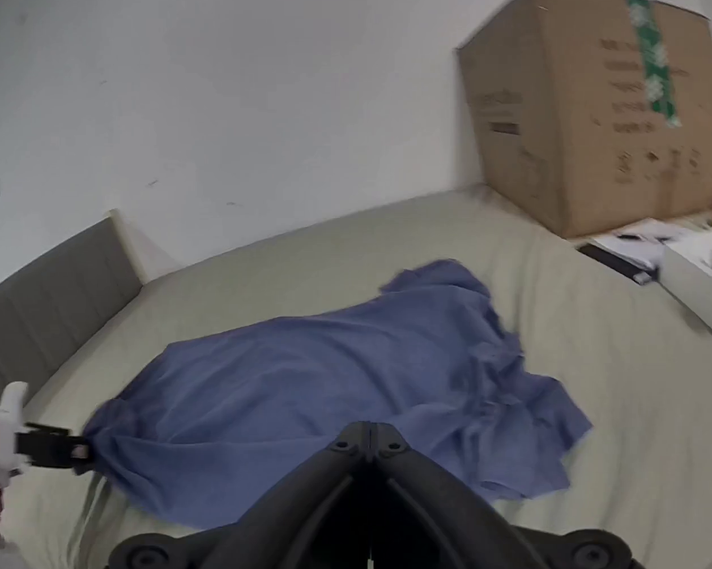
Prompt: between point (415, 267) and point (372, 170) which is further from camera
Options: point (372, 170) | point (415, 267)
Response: point (372, 170)

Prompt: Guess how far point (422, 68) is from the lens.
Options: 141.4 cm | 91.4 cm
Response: 91.4 cm

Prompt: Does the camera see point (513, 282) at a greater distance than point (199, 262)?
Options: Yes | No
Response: No

